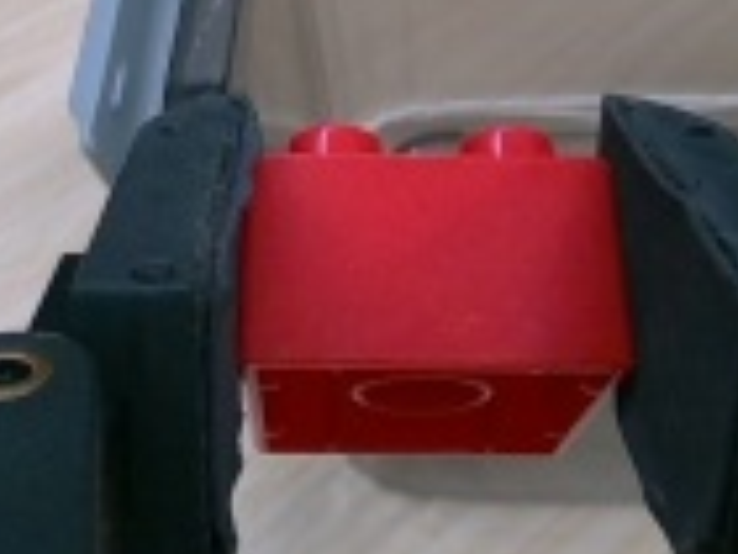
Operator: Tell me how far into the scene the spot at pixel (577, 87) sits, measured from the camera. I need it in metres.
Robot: 0.345 metres or so.
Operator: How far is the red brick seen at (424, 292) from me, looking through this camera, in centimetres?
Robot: The camera is 9.8 centimetres from the red brick seen at (424, 292).
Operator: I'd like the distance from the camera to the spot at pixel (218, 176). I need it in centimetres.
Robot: The camera is 8.9 centimetres from the spot at pixel (218, 176).
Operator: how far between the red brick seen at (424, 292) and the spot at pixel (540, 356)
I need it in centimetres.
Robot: Around 1.1 centimetres, point to point.
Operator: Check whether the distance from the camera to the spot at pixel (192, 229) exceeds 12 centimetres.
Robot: no
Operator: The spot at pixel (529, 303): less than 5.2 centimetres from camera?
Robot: no
